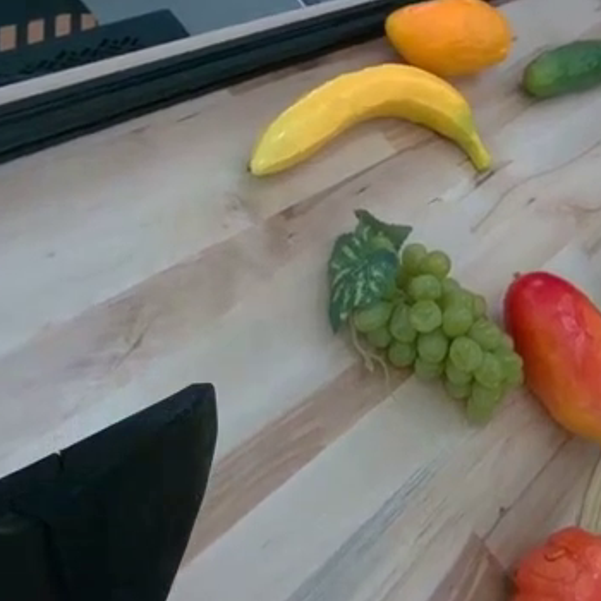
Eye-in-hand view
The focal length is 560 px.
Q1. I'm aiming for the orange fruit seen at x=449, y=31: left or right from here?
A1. right

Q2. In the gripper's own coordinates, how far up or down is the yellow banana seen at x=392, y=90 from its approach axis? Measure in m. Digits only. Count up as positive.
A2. 0.069

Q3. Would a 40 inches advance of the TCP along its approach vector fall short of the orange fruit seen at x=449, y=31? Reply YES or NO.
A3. NO.

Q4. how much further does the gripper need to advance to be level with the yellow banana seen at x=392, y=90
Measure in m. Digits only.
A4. 0.326

